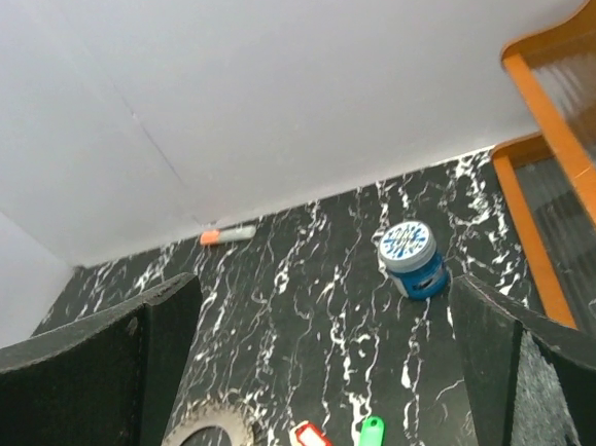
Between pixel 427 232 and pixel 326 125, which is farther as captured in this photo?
pixel 326 125

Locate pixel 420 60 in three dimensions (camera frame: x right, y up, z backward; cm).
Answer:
(17.3, 23.0, -61.6)

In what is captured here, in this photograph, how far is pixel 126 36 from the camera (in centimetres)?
68.0

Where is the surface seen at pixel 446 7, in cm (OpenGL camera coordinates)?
(19.4, 28.1, -56.6)

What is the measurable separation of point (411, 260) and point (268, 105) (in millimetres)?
364

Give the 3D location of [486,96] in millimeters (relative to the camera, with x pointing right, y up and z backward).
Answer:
(276, 186, -628)

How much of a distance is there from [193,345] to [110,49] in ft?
1.492

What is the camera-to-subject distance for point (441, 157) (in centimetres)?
69.1

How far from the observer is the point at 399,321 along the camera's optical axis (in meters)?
0.505

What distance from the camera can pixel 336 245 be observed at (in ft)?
2.171

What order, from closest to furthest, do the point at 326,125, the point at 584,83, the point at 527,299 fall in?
the point at 527,299
the point at 584,83
the point at 326,125

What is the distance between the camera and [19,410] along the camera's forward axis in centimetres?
6.9

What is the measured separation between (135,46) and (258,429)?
0.560 metres

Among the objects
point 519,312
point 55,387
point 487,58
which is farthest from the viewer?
point 487,58

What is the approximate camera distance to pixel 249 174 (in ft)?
2.626

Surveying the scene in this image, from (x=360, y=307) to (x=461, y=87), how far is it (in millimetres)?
351

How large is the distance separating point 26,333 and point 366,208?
2.410 ft

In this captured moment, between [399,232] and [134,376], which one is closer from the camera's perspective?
[134,376]

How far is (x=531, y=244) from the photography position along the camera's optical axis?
46.1 centimetres

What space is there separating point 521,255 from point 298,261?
0.320m

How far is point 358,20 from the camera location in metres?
0.600

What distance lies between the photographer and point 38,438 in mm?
74

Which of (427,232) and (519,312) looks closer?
(519,312)
